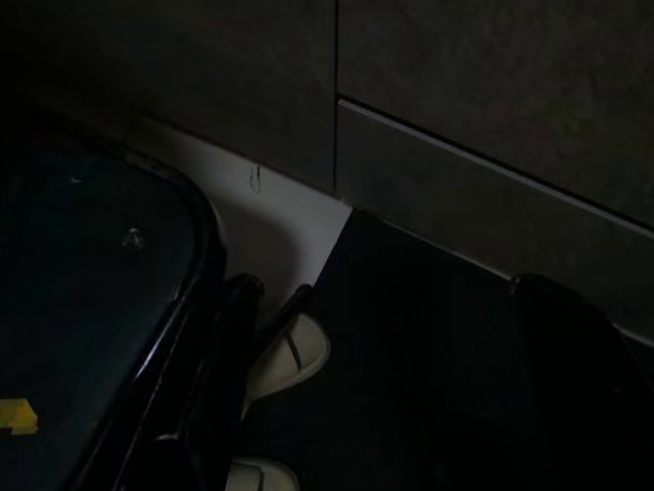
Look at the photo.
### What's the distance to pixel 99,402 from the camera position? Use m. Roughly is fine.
about 0.33 metres

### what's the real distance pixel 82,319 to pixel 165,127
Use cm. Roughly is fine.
about 55 centimetres

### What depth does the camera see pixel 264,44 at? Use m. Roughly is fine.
about 0.42 metres

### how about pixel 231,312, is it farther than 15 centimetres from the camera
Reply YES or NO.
NO

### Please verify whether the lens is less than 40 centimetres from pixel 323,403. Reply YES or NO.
NO

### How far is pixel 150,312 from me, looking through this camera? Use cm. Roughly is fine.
about 34 centimetres

